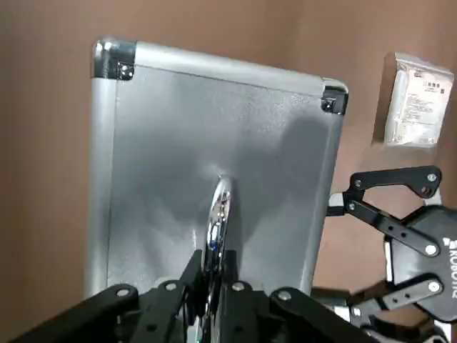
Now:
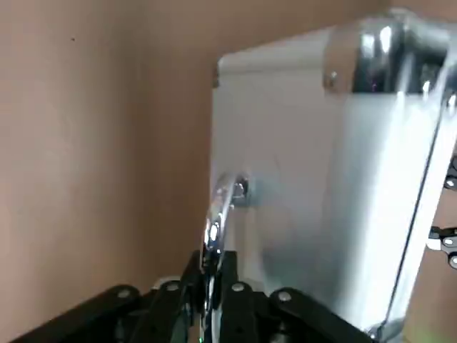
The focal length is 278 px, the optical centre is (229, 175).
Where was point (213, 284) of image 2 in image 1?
moved
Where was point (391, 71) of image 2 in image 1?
moved
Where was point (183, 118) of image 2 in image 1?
[52, 124]
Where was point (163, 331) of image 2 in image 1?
on the gripper
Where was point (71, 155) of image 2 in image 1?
out of view
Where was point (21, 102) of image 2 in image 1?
out of view
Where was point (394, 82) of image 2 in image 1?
moved
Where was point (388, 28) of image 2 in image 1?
moved
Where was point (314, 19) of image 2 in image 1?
[215, 24]
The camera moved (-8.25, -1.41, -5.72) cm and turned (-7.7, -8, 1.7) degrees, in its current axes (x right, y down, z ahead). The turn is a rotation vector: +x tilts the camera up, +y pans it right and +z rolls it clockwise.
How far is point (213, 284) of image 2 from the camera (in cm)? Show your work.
Match in image 1: it moved, so can't triangulate
Depth ≈ 12.4 cm
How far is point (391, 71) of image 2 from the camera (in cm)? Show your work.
Match in image 1: it moved, so can't triangulate
Depth ≈ 10.4 cm
